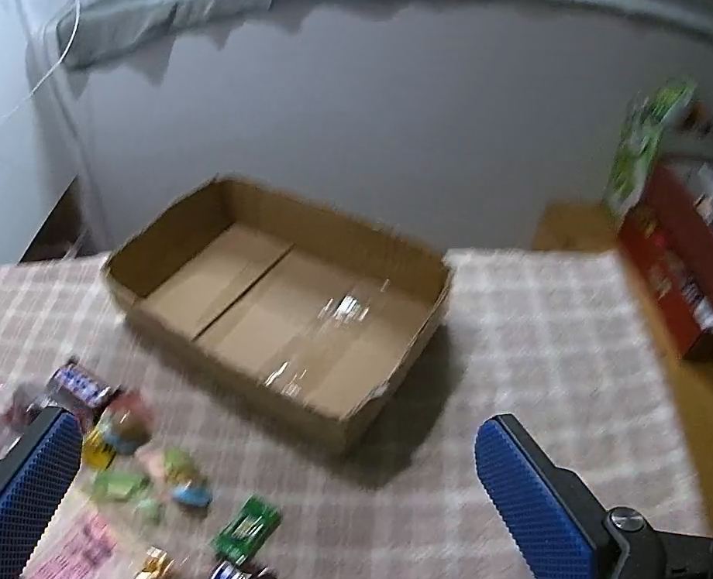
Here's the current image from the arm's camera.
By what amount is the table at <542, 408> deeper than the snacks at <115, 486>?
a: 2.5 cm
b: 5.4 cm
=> b
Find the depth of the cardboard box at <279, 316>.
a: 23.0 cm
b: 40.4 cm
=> b
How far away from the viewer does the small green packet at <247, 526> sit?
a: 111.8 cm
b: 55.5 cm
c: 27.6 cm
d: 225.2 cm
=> c
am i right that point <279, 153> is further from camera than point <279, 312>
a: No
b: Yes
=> b
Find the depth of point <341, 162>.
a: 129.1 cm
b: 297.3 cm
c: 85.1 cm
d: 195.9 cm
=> c
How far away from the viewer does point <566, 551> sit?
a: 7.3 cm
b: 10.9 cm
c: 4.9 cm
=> a
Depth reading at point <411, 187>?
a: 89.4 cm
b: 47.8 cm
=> a
